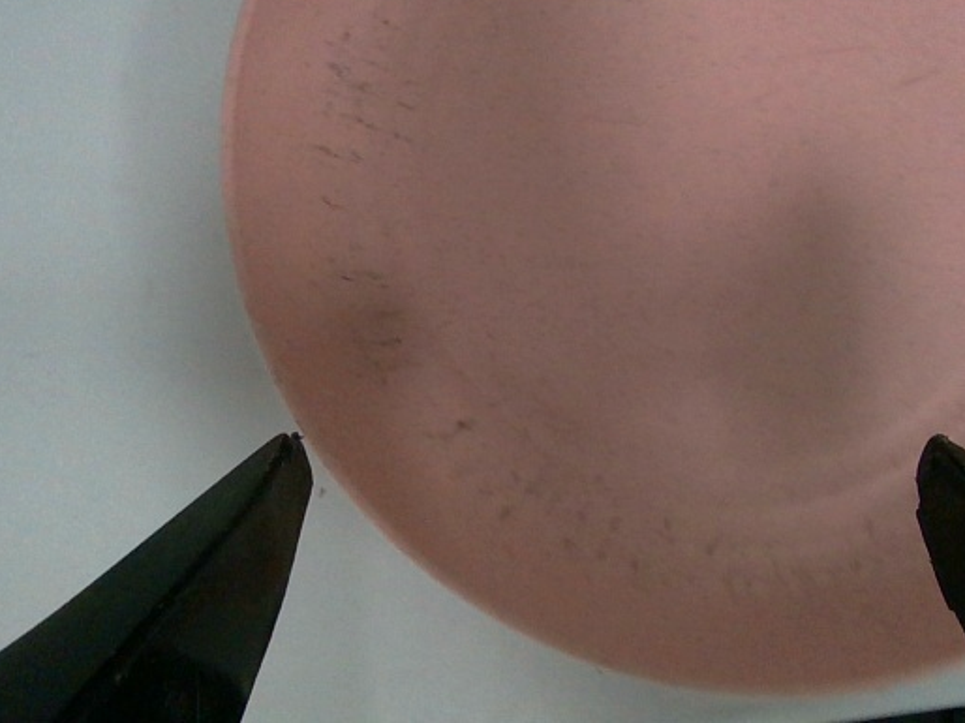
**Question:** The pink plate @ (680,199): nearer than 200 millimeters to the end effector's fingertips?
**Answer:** yes

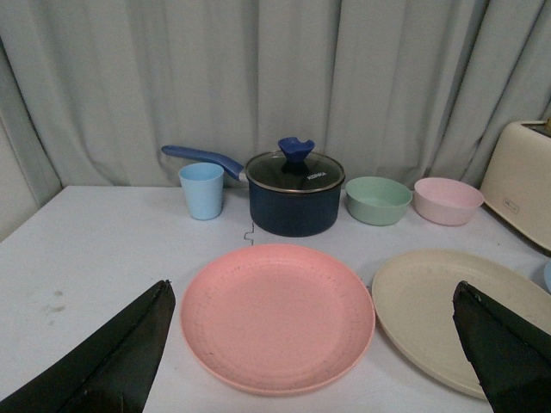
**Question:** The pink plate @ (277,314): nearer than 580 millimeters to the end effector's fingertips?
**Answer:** yes

